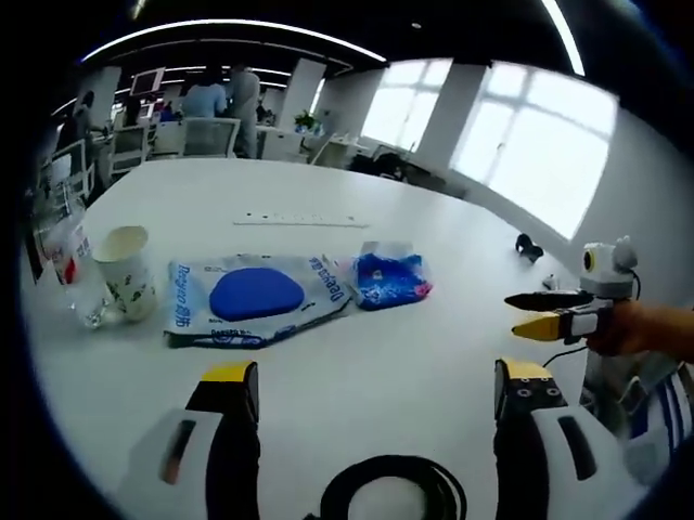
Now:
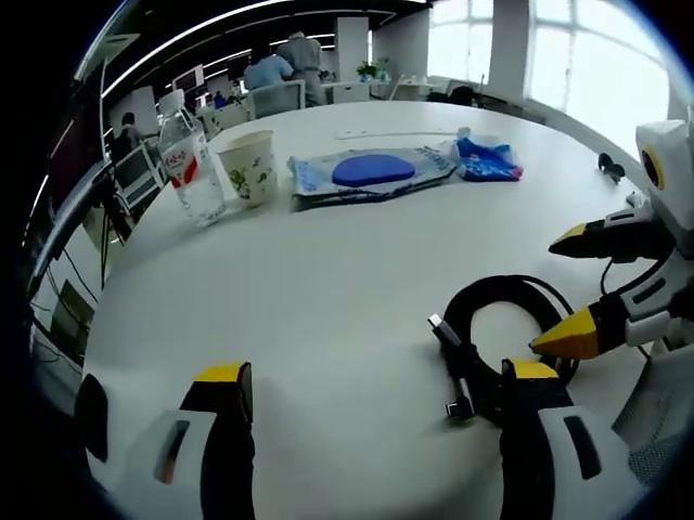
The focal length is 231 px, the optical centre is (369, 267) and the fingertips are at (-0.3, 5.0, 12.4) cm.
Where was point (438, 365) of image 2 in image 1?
out of view
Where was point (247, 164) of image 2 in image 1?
[119, 281]
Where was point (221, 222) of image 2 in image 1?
[102, 331]
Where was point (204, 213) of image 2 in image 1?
[87, 314]
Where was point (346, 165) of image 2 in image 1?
[228, 283]
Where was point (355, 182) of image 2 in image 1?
[232, 316]
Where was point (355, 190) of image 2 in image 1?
[230, 330]
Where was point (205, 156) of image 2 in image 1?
[83, 254]
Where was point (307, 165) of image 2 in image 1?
[188, 274]
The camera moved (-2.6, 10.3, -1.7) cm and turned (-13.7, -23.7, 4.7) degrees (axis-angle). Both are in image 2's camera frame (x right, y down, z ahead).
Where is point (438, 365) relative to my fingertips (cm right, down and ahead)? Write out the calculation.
Match in image 1: out of view, so can't triangulate
Estimated depth: about 12.9 cm
Right of the camera: about 4.3 cm
Down from the camera: about 6.1 cm
From the fingertips = (right, down, depth) - fingertips = (4.3, 6.1, 12.9) - (-0.3, 5.0, 12.4) = (4.6, 1.1, 0.5) cm
If I closed now, would that point be between the fingertips? maybe
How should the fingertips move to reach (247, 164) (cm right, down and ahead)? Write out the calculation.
Match in image 1: (119, 281)
Lens distortion: too large to triangulate
Estimated depth: about 20.6 cm
Right of the camera: about -13.2 cm
Down from the camera: about -11.2 cm
From the fingertips = (right, down, depth) - fingertips = (-13.2, -11.2, 20.6) - (-0.3, 5.0, 12.4) = (-12.9, -16.2, 8.2) cm
If I closed now, would that point be between the fingertips? no
